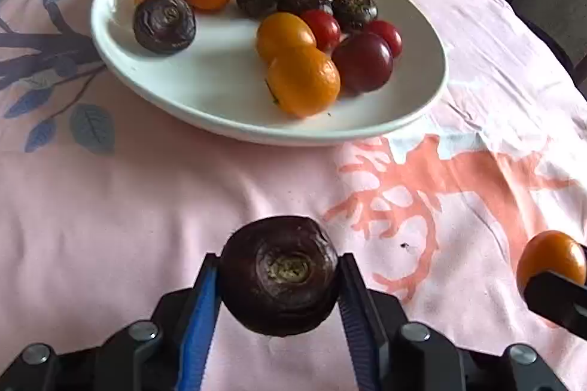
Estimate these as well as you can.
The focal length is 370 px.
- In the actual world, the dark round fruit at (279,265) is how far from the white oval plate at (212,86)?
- 5.3 inches
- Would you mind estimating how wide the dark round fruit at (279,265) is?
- 1.4 inches
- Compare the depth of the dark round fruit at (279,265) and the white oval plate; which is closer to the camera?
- The dark round fruit
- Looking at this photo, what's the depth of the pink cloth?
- 6.0 inches
